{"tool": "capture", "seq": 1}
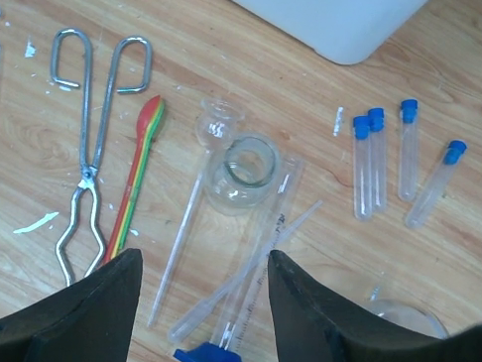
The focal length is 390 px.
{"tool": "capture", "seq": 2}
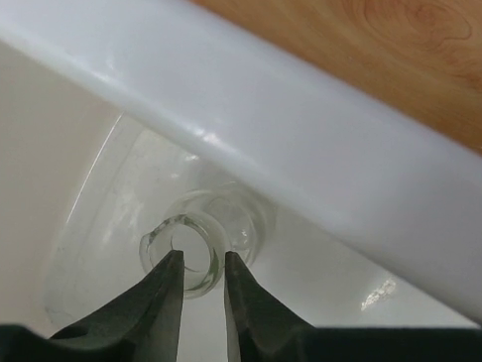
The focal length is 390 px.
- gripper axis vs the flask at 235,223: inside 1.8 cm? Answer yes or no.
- no
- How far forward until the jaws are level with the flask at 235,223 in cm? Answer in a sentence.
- The axial distance from the jaws to the flask at 235,223 is 4.6 cm.
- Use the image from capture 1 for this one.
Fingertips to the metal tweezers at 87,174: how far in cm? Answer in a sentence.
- From the end effector fingertips to the metal tweezers at 87,174 it is 17.5 cm.
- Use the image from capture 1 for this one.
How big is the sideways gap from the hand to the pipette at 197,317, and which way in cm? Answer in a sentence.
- Lining my fingers up with the pipette at 197,317 takes a sideways move of 1.0 cm left.
